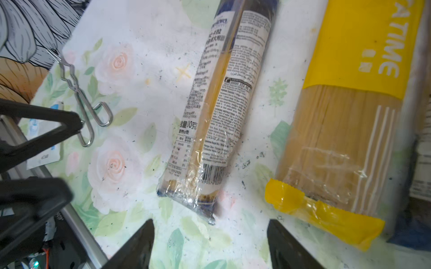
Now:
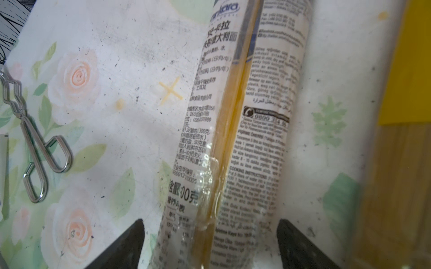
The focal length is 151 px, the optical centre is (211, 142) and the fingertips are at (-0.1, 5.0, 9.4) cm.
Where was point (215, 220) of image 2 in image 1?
[205, 136]
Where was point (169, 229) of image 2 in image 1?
[179, 146]
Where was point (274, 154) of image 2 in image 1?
[239, 103]
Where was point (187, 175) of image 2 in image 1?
[191, 115]
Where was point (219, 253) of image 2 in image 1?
[206, 153]
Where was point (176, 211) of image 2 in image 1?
[183, 135]
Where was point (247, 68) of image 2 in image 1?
[229, 56]
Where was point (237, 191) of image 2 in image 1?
[218, 121]
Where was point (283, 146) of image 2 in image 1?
[245, 99]
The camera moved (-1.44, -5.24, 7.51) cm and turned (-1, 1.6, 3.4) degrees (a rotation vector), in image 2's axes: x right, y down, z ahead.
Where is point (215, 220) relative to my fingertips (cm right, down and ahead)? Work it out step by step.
Same point in image 1: (205, 136)
Lens distortion: small
Without the rotation = (205, 136) rotated by (1, -1.6, -3.4) degrees = (200, 134)
Parallax in y = 134 - 220 = -86 px
Pixels from centre = 134 - 142 = -8 px
Depth = (focal length * move down - pixels from centre * move ahead) / parallax = (151 * (-5.24) - (-8) * 7.51) / (-86) = (-791.24 - (-60.08)) / (-86) = -731.16 / (-86) = 8.5 cm
Right of the camera ≈ 0.2 cm
Down from the camera ≈ 4.1 cm
Offset = (right, down, depth) - fingertips = (0.2, 4.1, 8.5) - (-0.1, 5.0, 9.4) = (0.3, -0.9, -0.9) cm
Would closing now pinch that exact spot? maybe
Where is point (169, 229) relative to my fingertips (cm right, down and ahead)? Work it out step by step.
Same point in image 1: (179, 146)
Lens distortion: small, but non-square pixels can throw off triangulation
Depth by eye ≈ 10.3 cm
Right of the camera ≈ -2.9 cm
Down from the camera ≈ 5.6 cm
Offset = (right, down, depth) - fingertips = (-2.9, 5.6, 10.3) - (-0.1, 5.0, 9.4) = (-2.8, 0.6, 0.9) cm
Would closing now pinch that exact spot? maybe
